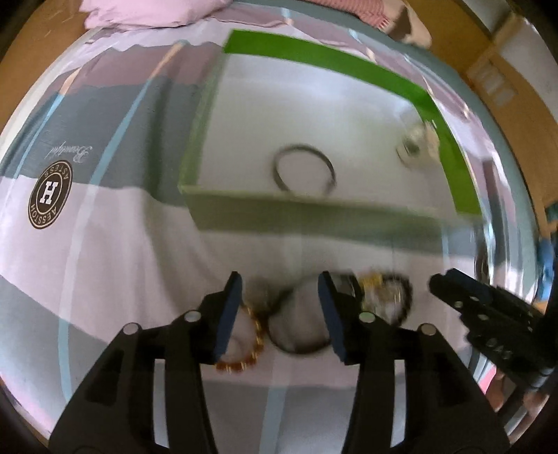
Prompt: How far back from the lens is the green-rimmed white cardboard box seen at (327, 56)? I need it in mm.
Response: 173

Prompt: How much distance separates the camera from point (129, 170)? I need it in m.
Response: 0.148

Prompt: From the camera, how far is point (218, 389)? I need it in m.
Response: 0.117

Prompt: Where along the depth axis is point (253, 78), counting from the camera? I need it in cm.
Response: 20.1

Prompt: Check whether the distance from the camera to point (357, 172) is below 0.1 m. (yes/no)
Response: No.

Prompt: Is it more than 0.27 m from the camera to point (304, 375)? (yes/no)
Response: No.

